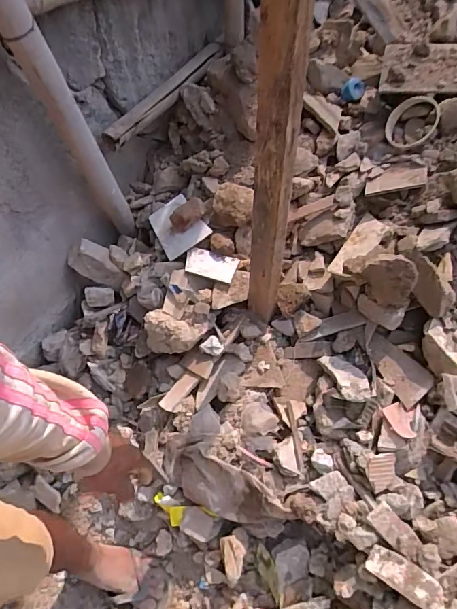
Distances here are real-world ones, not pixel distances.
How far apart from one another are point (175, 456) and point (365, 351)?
476mm

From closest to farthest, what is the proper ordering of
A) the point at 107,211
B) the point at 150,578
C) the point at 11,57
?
the point at 11,57
the point at 150,578
the point at 107,211

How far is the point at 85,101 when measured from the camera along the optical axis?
1.014m

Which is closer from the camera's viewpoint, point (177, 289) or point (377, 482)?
point (377, 482)

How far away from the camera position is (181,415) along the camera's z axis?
95.0 cm

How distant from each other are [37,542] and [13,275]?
1.952 feet

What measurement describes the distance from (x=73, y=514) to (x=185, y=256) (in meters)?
0.678

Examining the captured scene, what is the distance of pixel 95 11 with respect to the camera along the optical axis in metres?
0.938

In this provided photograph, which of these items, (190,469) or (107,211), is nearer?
(190,469)

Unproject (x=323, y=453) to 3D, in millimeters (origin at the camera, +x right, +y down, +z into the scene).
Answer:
(186, 291, 835)

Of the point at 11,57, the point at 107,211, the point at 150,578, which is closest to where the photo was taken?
the point at 11,57

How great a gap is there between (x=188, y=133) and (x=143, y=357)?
27.00 inches

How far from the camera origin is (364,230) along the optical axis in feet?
3.218

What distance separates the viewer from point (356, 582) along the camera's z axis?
77.1cm

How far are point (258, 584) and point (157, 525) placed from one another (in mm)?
270

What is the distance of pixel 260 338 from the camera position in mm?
1013

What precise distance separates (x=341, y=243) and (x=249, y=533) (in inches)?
26.80

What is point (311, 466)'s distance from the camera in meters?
0.841

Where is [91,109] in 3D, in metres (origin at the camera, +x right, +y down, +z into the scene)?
(-0.336, -0.478, 1.048)

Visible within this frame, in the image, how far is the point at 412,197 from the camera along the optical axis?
957mm

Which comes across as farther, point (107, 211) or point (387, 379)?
point (107, 211)

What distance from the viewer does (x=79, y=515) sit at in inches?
39.91

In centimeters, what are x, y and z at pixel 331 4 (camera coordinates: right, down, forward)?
(41.3, -120.5, 171.3)
